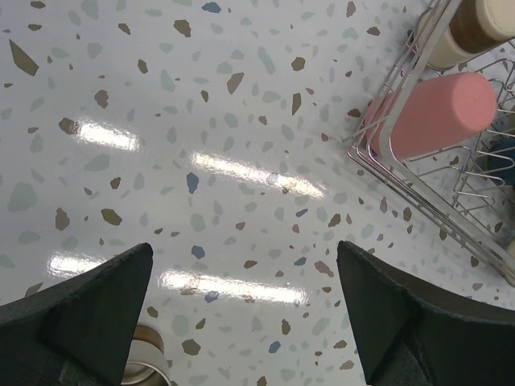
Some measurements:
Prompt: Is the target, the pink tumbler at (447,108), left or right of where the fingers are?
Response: Right.

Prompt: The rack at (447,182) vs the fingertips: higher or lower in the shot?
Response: Higher.

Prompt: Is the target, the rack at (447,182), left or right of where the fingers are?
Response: Right.

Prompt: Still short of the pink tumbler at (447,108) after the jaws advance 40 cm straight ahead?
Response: No.

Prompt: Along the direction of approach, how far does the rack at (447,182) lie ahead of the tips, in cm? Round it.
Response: 22 cm.

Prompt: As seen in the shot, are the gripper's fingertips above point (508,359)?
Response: Yes.

